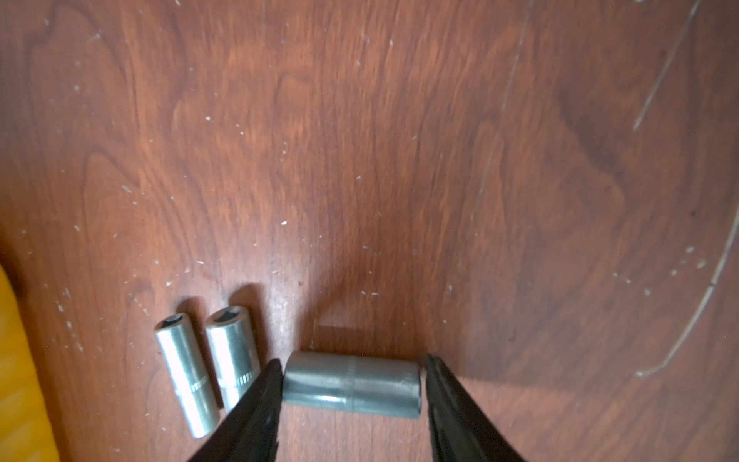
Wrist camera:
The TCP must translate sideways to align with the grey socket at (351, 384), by 0.004 m left.
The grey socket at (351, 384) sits 0.088 m from the camera.
